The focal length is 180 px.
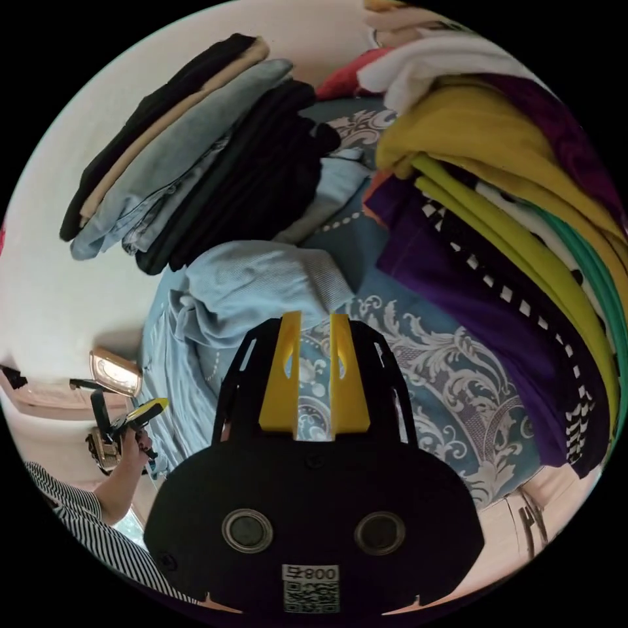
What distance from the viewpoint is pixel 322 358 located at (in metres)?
0.283

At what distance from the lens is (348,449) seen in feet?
0.157

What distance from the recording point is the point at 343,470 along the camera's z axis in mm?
42
